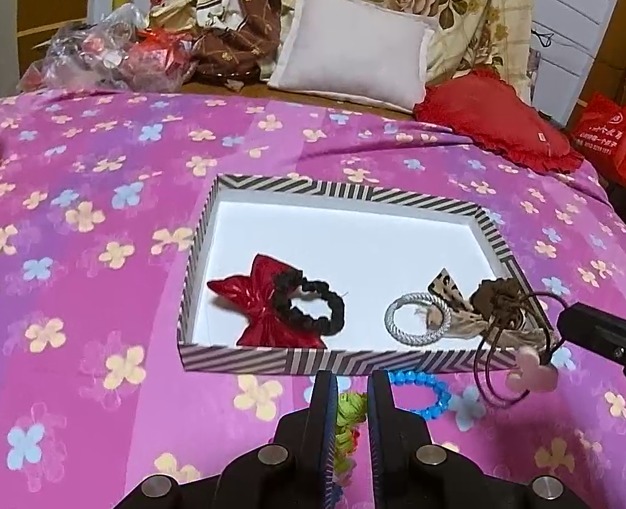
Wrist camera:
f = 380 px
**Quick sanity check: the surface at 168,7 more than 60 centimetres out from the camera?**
Yes

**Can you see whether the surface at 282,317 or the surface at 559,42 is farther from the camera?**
The surface at 559,42

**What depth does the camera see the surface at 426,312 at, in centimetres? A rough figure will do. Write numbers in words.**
Thirty-four centimetres

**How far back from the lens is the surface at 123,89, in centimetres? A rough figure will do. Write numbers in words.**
Seventy-two centimetres

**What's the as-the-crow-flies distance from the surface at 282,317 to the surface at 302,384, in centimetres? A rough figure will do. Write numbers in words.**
Five centimetres

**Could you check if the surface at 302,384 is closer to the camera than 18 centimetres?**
No

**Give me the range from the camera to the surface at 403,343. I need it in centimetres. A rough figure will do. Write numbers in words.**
Thirty-one centimetres

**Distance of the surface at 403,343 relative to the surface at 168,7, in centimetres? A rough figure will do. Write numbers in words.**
One hundred five centimetres

